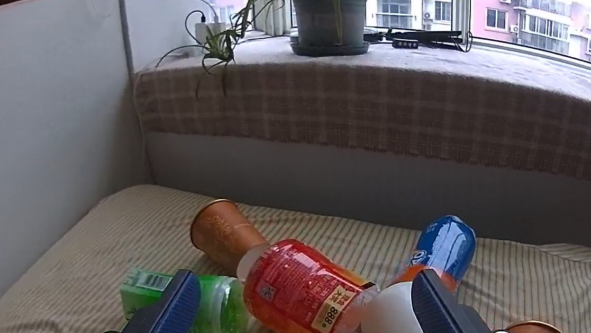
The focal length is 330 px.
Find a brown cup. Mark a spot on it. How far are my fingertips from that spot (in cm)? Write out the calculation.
Where the fingertips would meet: pixel (309, 277), depth: about 12.9 cm
Brown cup: pixel (223, 234), depth: about 33.7 cm
Forward = object depth - fingertip depth = 33.7 - 12.9 = 20.8 cm
Right of the fingertips: about -9.0 cm
Down from the fingertips: about 1.4 cm
Distance = sqrt(forward^2 + right^2 + down^2) = sqrt(20.8^2 + (-9.0)^2 + 1.4^2) = 22.7 cm
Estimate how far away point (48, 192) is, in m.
0.441
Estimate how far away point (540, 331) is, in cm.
18.5
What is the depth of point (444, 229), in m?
0.314
